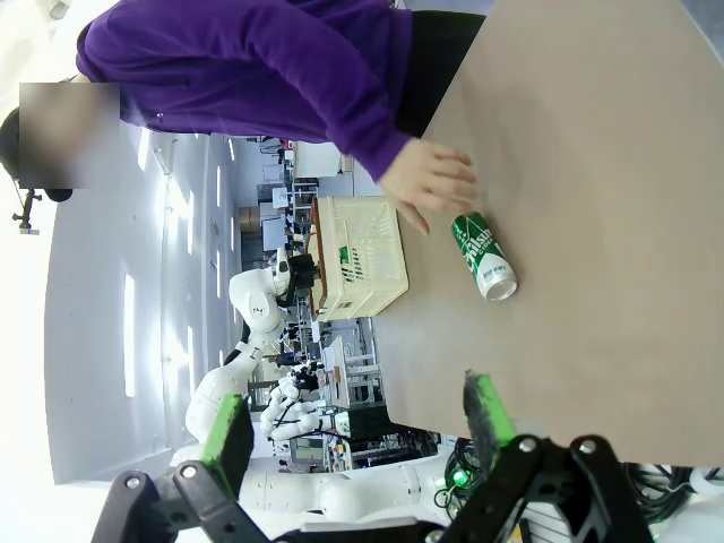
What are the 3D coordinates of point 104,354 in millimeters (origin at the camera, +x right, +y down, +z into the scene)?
(-1923, 562, 2623)

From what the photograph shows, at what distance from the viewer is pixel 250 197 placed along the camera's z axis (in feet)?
17.266

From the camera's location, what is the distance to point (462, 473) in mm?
940

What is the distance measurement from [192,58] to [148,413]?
3600 millimetres

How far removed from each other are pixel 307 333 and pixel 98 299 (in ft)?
10.001

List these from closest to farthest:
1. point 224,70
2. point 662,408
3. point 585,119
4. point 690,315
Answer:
point 690,315 → point 662,408 → point 585,119 → point 224,70

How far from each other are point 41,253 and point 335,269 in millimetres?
2079

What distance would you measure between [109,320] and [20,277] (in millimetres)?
1039

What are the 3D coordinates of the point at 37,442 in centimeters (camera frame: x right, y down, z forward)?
(-179.1, 90.7, 162.3)

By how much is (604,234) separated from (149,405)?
4017 millimetres

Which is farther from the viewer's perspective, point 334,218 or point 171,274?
point 171,274

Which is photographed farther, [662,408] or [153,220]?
[153,220]

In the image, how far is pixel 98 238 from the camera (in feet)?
8.867

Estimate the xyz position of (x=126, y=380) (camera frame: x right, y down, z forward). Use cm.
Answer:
(-195.6, 84.3, 295.8)

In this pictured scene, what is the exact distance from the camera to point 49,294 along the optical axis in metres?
1.920

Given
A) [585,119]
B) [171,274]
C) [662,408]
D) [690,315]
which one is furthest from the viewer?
[171,274]

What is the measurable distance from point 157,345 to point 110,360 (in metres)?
1.206

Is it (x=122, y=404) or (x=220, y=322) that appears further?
(x=220, y=322)

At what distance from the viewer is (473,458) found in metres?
0.921

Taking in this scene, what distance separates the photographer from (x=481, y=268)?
1.734 feet

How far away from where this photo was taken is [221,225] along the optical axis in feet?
16.862

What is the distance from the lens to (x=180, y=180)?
487.1 cm

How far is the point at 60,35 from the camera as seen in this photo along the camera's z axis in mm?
2115
